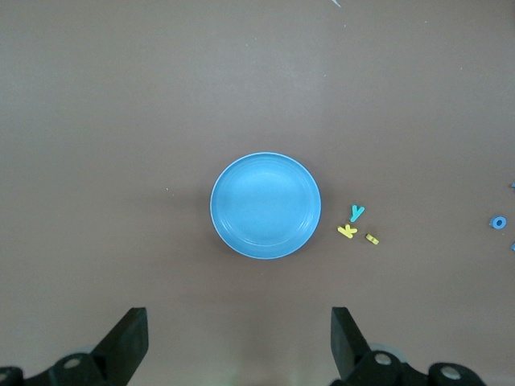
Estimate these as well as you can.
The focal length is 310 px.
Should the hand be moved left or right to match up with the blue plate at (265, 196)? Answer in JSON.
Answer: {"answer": "right"}
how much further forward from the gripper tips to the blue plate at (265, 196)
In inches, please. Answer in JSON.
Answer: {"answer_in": 16}
